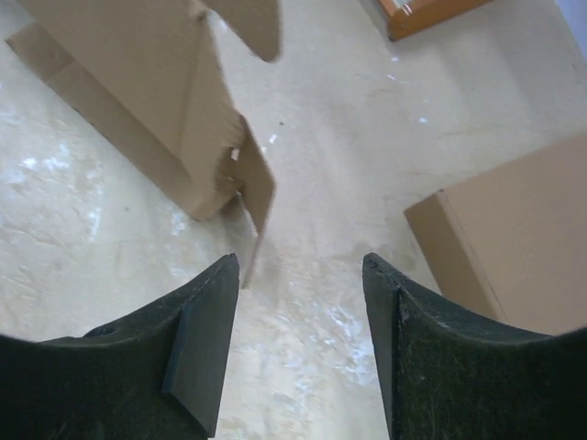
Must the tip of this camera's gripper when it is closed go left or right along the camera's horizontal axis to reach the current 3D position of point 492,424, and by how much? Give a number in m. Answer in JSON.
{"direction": "right", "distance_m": 0.031}

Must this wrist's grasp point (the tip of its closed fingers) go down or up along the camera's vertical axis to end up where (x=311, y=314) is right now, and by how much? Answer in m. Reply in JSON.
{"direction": "down", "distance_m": 0.059}

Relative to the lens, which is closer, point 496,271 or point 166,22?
point 166,22

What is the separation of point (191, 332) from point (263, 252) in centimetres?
21.5

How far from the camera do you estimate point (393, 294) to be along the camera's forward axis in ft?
0.33

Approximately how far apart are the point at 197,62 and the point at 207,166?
49 mm

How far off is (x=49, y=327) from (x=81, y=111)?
0.589 ft

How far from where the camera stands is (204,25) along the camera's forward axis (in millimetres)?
144

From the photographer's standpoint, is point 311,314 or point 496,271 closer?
point 496,271

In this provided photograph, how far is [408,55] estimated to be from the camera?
1.218ft

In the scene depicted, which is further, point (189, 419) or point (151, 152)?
point (151, 152)

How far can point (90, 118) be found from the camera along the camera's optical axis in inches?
12.07

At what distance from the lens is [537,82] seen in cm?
38.9

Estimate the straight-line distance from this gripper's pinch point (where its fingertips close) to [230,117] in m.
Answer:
0.07

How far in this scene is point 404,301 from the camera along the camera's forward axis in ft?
0.31

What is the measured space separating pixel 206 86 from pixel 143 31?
0.149 ft

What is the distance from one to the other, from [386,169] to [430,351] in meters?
0.28

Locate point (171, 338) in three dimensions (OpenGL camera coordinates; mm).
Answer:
(-27, -24, -76)

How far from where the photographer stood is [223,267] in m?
0.13

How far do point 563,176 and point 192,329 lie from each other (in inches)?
12.74

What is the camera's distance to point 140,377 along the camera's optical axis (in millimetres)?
62

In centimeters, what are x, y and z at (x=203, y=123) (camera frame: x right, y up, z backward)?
(-4.7, 4.9, -17.3)

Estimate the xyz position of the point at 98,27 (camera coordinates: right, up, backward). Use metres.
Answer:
(-0.108, 0.106, -0.191)

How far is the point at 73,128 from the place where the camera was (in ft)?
0.99

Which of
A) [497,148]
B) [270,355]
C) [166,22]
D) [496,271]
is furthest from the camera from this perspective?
[497,148]

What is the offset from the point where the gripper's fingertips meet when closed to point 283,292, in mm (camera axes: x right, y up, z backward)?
(-12, -40, -149)

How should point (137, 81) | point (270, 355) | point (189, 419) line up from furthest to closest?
point (270, 355)
point (137, 81)
point (189, 419)
